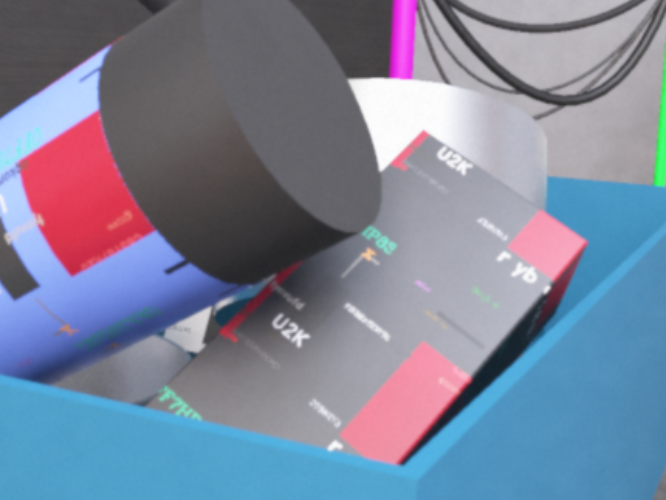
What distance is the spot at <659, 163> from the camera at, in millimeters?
1116mm.
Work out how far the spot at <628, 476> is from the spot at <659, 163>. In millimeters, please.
669mm.
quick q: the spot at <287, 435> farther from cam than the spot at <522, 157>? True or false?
False.
